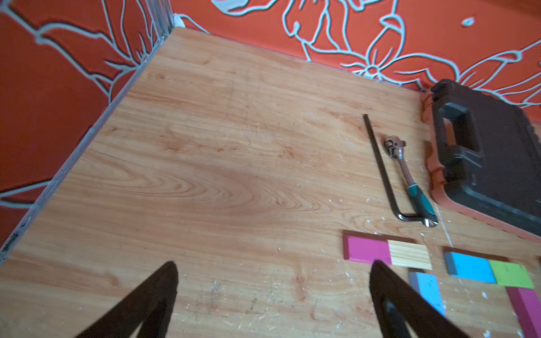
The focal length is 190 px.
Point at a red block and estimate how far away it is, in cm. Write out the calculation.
Location: (363, 250)
Opposite edges: (343, 247), (390, 254)
Size in pixels = √((390 − 343)² + (254 − 247)²) = 48 px
Actual size ≈ 6.4 cm
Distance = focal length × actual size ÷ size in pixels = 190 × 6.4 ÷ 48 = 25.3 cm
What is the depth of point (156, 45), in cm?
41.8
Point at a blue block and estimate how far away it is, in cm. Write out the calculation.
Location: (465, 266)
Opposite edges: (468, 278), (472, 256)
Size in pixels = √((472 − 468)² + (278 − 256)²) = 22 px
Actual size ≈ 3.1 cm
Distance = focal length × actual size ÷ size in pixels = 190 × 3.1 ÷ 22 = 26.8 cm
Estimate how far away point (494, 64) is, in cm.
43.1
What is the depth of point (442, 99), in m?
0.39
